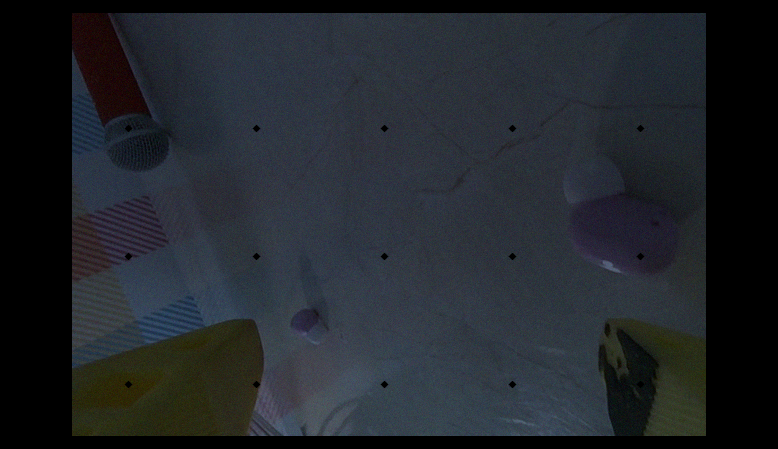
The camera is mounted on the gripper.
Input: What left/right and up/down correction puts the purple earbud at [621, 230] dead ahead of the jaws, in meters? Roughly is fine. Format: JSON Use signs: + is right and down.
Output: {"right_m": 0.04, "down_m": -0.02}
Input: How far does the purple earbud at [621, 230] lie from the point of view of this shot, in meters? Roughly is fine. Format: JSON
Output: {"result_m": 0.09}
